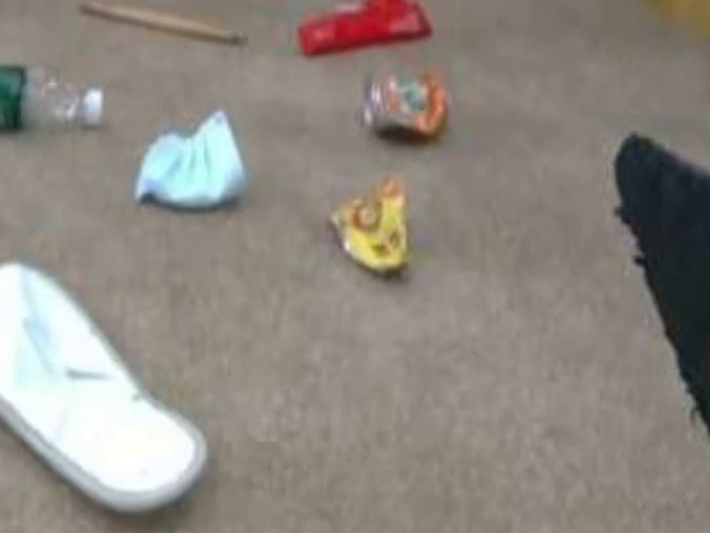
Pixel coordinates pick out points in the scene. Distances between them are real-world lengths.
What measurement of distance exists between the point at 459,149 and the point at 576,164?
0.14 meters

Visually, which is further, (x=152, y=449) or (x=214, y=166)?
(x=214, y=166)

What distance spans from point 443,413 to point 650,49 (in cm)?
90.4

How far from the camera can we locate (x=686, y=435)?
0.74 m

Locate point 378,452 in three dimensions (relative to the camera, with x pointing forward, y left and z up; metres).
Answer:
(0.657, -0.015, -0.105)

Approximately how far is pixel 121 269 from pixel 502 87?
65.3 centimetres

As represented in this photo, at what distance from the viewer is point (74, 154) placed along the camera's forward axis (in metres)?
0.90

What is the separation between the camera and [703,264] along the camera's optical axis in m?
0.11

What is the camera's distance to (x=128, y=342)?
2.279 feet

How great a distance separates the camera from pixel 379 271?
0.82 metres

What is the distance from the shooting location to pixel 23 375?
60.5 cm

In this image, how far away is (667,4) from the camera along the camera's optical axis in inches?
61.54

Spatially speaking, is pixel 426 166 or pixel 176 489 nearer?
pixel 176 489

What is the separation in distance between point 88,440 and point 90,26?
721 millimetres

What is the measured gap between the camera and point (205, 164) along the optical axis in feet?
2.83

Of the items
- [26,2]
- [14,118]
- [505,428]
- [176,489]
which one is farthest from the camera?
[26,2]

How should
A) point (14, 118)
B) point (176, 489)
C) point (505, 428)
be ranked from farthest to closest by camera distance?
point (14, 118) → point (505, 428) → point (176, 489)

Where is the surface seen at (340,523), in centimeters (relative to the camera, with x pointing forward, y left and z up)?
(60.0, 1.3, -13.3)

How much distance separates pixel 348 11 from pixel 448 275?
1.581 ft

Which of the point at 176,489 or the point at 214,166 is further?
the point at 214,166

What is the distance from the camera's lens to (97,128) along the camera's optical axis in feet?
3.14

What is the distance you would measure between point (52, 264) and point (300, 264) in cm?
23.8

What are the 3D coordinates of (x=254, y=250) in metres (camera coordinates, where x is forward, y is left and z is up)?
(0.824, 0.102, 0.013)
